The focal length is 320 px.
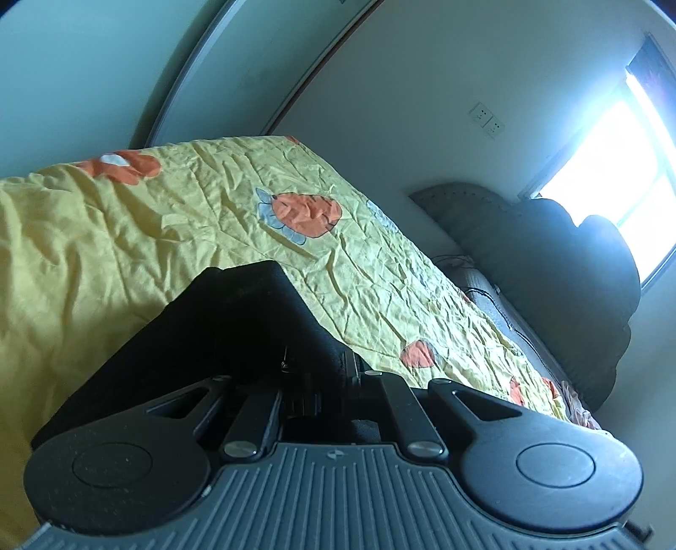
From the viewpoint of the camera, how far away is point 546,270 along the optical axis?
1353 mm

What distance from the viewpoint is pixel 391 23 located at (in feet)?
3.55

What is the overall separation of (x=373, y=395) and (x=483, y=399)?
0.113 ft

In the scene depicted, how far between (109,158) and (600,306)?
82.44 inches

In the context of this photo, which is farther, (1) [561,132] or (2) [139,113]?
(1) [561,132]

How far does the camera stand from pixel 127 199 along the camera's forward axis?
0.745 feet

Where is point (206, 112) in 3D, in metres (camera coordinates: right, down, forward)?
(-0.420, -0.562, 0.870)

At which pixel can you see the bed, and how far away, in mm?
[127,220], 221 mm

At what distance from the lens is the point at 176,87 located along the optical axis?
0.64 m

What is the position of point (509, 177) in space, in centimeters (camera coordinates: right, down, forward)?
(83.5, -50.0, 127.0)

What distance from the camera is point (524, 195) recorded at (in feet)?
4.21

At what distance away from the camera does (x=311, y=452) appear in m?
0.06

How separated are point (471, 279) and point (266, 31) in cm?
120.3

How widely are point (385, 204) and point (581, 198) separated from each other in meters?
1.07

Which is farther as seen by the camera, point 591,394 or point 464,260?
point 591,394

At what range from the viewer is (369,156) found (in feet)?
4.55

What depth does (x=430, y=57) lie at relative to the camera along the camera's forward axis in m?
1.13

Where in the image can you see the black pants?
(237, 322)

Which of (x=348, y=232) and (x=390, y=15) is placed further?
(x=390, y=15)
